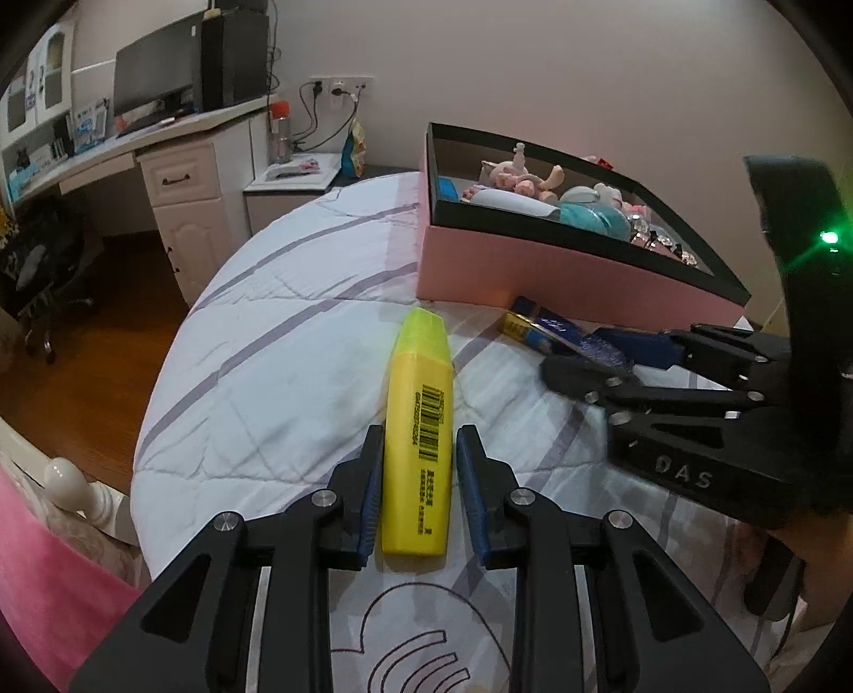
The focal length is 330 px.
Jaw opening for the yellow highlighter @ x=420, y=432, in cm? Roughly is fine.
2
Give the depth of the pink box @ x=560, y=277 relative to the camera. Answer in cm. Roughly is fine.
16
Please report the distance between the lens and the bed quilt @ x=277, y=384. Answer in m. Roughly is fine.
0.13
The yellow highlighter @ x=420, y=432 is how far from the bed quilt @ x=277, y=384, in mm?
64
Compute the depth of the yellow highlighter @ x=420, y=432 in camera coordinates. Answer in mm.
103
